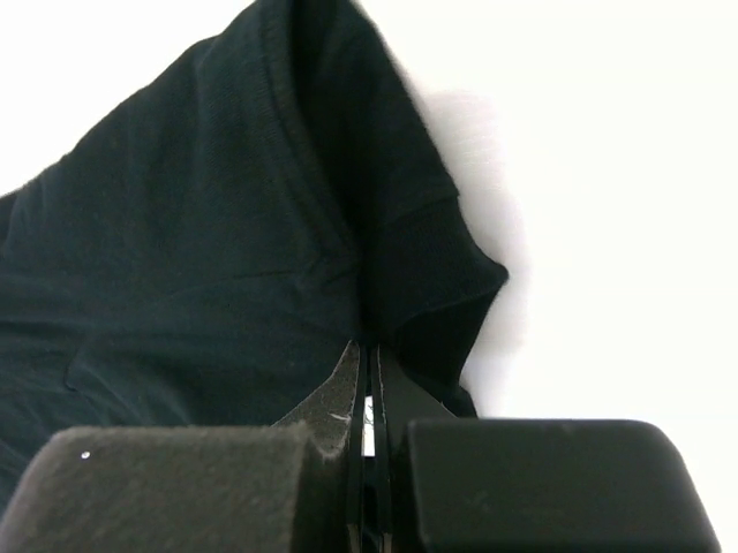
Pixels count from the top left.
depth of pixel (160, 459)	33 millimeters
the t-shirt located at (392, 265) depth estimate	146 millimeters
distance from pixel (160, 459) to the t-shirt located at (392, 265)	116 millimeters
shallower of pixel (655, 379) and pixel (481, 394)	Pixel (655, 379)
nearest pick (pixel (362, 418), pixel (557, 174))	Pixel (362, 418)
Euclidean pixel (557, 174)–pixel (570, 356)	54 millimeters
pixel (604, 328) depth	125 millimeters
